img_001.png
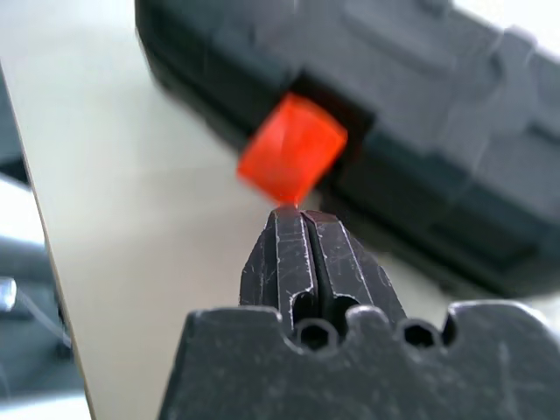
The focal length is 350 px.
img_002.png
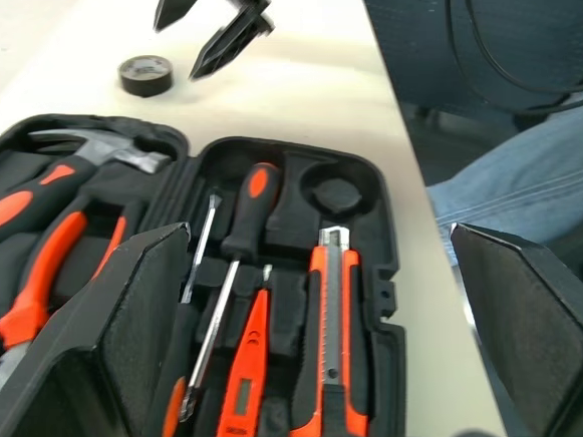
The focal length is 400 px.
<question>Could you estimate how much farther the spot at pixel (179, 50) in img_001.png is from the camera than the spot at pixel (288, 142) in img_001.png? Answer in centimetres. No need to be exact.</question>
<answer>3</answer>
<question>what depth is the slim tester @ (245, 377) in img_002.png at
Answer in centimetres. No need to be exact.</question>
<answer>20</answer>
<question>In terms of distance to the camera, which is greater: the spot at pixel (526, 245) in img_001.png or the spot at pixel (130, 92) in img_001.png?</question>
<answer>spot at pixel (130, 92) in img_001.png</answer>
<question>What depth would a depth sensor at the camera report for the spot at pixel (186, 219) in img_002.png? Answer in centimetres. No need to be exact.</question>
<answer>26</answer>
